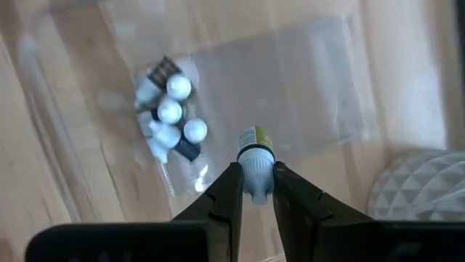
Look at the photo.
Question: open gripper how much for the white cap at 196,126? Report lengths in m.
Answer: 0.019 meters.

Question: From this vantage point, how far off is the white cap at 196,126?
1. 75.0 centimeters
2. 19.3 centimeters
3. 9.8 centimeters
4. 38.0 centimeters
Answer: 2

